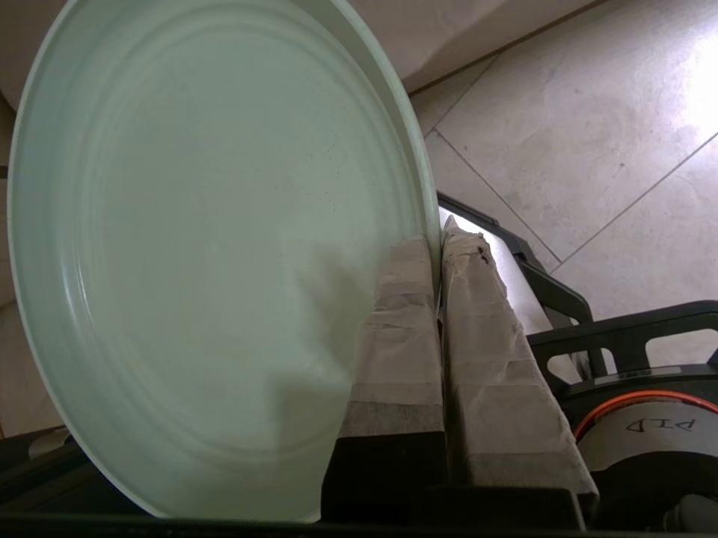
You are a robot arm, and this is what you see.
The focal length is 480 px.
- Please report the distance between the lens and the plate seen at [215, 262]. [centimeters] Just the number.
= 22.4
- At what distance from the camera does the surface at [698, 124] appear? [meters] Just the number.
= 0.679
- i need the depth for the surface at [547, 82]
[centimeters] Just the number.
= 76.5
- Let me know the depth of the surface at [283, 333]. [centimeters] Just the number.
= 21.5
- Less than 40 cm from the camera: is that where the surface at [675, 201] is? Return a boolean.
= false
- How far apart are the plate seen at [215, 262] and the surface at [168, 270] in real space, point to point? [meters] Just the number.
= 0.025
